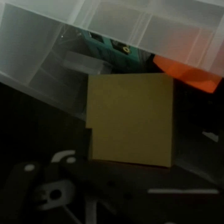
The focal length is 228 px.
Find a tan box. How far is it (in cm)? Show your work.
Pixel: (131, 121)
Edges: (128, 162), (131, 74)
Size in the image = √((131 − 128)² + (162 − 74)²) = 88 px
Physical size ≈ 9.6 cm
Depth = focal length × physical size / size in the image = 228 × 9.6 / 88 = 24.9 cm
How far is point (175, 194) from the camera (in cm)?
9.4
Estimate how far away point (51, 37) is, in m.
0.267
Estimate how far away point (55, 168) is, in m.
0.114
